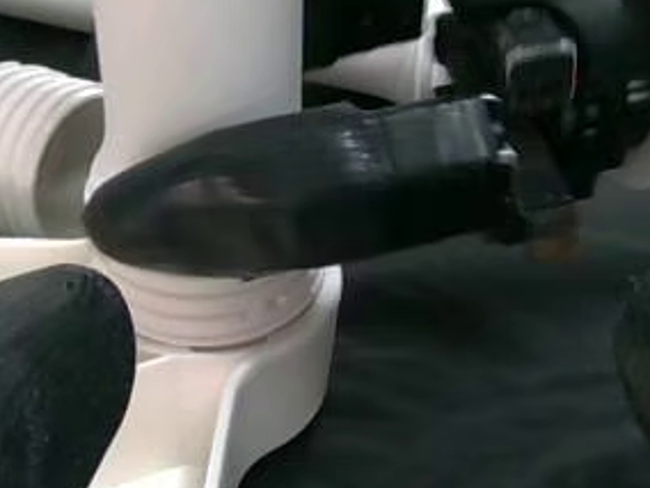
- extra camera distance the spot at pixel [19, 225] compared to the spot at pixel [298, 49] (cm): 7.0
- the spot at pixel [14, 108] distance to camera (cm): 23.4
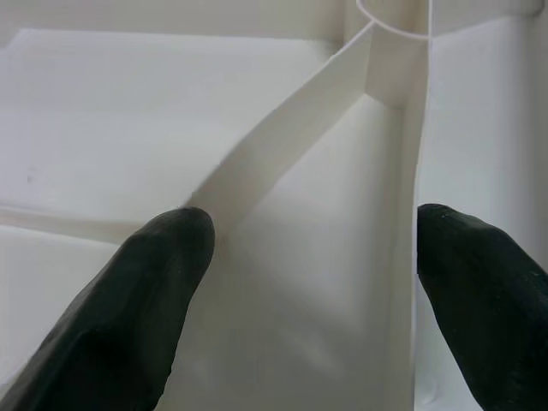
- the spot at pixel [401, 104] distance to camera (cm): 14.5
